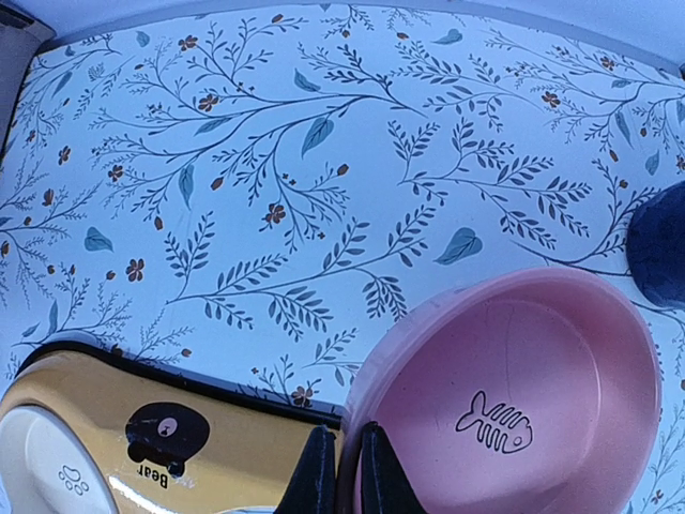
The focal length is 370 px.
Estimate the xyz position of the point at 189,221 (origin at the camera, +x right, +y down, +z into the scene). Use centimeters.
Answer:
(-10.3, -2.3, 22.9)

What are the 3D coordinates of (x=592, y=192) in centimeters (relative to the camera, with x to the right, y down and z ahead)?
(17.7, -4.5, 21.8)

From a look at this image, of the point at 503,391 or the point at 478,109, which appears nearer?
the point at 503,391

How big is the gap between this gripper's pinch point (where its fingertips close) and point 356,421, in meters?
0.007

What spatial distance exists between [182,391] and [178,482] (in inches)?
2.46

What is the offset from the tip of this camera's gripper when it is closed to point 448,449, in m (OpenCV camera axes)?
(0.037, 0.018, 0.023)

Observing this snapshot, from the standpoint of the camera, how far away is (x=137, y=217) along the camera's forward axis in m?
0.23

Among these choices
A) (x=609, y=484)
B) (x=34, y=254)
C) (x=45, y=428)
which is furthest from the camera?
(x=34, y=254)

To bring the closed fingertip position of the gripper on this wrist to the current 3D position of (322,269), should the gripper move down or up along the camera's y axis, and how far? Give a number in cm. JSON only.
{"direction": "up", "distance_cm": 4.4}

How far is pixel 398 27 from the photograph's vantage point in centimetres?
24.7

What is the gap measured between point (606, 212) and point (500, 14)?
0.633 feet

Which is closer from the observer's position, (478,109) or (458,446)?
(458,446)

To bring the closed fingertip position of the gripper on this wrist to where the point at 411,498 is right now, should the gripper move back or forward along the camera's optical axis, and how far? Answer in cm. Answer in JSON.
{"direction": "back", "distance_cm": 3.4}

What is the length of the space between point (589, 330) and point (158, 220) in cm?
25.5

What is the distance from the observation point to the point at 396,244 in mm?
219

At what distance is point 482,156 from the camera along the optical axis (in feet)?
0.74

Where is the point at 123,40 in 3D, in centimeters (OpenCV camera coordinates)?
(-21.2, -20.6, 26.4)

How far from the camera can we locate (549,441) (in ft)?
0.40

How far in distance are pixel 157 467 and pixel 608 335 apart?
224mm

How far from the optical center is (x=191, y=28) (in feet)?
0.85

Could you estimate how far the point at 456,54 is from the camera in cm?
24.0

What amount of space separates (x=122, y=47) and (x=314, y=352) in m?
0.32

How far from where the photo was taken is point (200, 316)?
218 mm

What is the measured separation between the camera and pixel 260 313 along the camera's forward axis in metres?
0.22

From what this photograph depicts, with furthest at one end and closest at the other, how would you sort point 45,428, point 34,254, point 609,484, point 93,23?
1. point 93,23
2. point 34,254
3. point 45,428
4. point 609,484

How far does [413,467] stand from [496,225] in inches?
6.21
